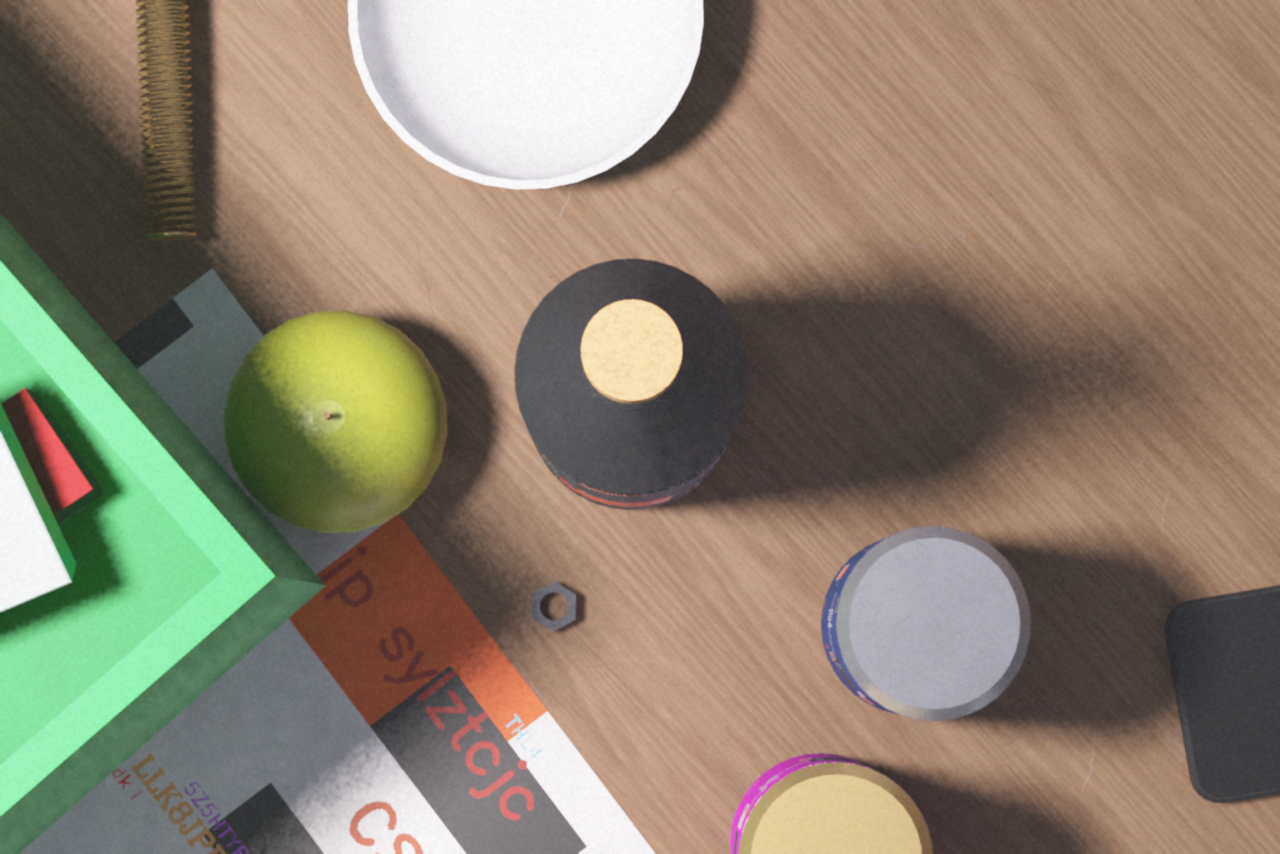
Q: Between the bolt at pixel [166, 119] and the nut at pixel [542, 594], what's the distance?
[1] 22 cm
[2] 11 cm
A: [1]
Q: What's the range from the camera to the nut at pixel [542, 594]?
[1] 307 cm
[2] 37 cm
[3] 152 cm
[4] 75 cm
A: [3]
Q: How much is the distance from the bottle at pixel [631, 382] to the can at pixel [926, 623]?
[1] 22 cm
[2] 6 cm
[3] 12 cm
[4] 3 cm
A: [1]
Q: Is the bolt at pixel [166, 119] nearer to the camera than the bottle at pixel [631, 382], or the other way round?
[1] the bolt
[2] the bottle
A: [2]
